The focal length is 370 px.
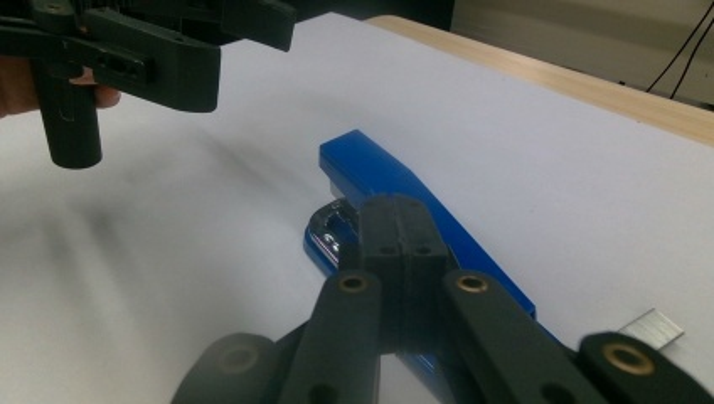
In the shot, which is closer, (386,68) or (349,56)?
(386,68)

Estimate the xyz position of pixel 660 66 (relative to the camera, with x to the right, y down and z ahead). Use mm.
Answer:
(888, -394, 1060)

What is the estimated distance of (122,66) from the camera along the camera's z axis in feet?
0.38

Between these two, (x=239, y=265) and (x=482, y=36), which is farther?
(x=482, y=36)

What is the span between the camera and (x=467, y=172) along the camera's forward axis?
240 mm

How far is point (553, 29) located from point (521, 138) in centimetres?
120.1

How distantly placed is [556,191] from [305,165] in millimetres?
162

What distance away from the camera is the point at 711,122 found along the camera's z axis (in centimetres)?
30.3

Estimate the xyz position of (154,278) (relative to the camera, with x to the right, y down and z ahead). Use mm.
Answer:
(-106, 40, 191)

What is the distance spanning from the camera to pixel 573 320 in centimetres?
16.1

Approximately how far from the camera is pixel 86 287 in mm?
189

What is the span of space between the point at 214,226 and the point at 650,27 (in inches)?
52.48

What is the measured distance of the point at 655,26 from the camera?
40.39 inches

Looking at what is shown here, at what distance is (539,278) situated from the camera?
0.18 m

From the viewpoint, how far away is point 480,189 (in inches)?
8.94

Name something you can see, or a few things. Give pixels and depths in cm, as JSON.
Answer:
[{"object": "blue stapler", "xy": [371, 172], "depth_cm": 15.6}]

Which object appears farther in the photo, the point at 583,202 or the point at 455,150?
the point at 455,150

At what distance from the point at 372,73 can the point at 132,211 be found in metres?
0.24
